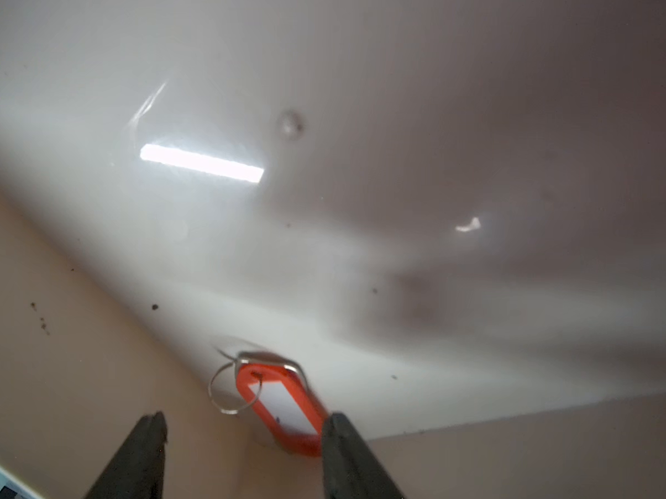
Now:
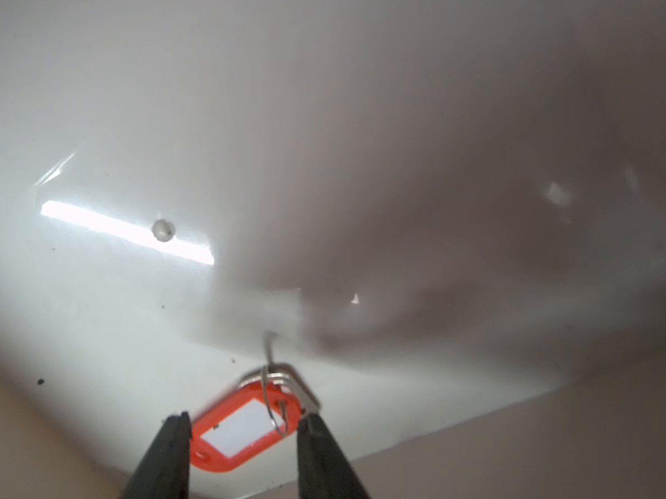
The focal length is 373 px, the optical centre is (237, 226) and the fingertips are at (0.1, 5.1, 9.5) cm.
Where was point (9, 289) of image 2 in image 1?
[116, 212]
